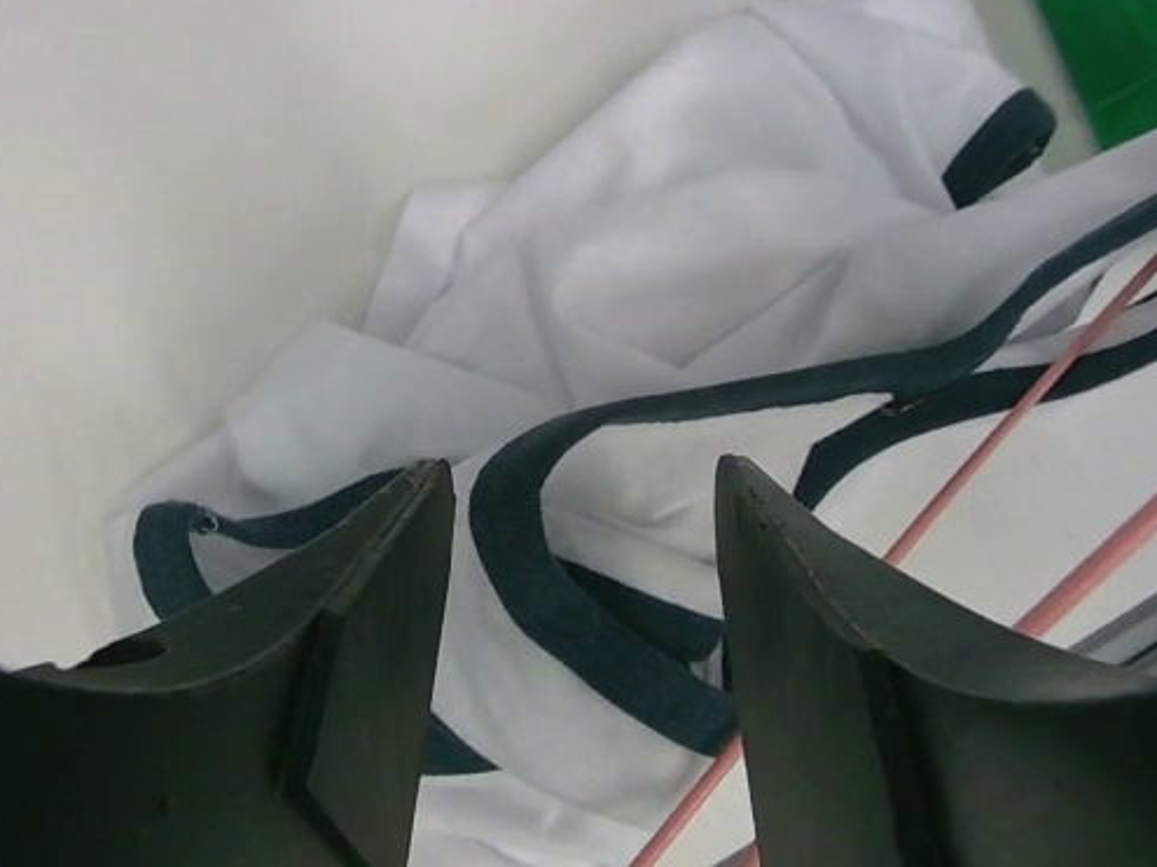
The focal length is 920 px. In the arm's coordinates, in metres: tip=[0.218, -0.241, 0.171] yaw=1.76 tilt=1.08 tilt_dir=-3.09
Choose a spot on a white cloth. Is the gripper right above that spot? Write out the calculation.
White cloth: at (753, 220)
Spot straight below the gripper: (529, 495)
Gap right in the picture ≈ 0.071 m
Gap up in the picture ≈ 0.079 m
Picture right, in the arm's axes = (cos(yaw), sin(yaw)) = (cos(1.76), sin(1.76)) = (-0.188, 0.982)
Picture up, in the arm's axes = (-sin(yaw), cos(yaw)) = (-0.982, -0.188)
Move = gap right * picture right + gap up * picture up = 0.071 * (-0.188, 0.982) + 0.079 * (-0.982, -0.188) = (-0.091, 0.055) m
New position = tip + move = (0.218, -0.241) + (-0.091, 0.055) = (0.127, -0.186) m
Distance to move = sqrt((-0.091)^2 + 0.055^2) = 0.106 m
Lined up (within 0.02 m)? 0.106 >= 0.02, so no
